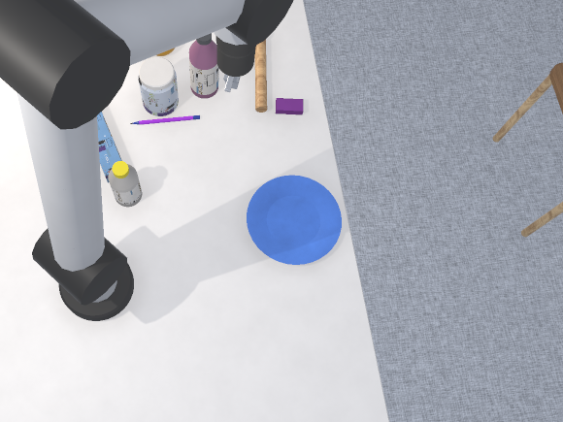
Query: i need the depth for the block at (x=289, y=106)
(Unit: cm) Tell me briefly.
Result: 135 centimeters.
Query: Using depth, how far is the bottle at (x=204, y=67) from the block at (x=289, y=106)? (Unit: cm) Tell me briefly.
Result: About 21 centimeters, straight-line.
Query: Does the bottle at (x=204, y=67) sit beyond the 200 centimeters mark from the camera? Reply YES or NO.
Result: NO
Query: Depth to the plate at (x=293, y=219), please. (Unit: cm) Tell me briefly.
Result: That's 128 centimeters.
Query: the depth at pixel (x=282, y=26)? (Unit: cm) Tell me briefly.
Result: About 145 centimeters.
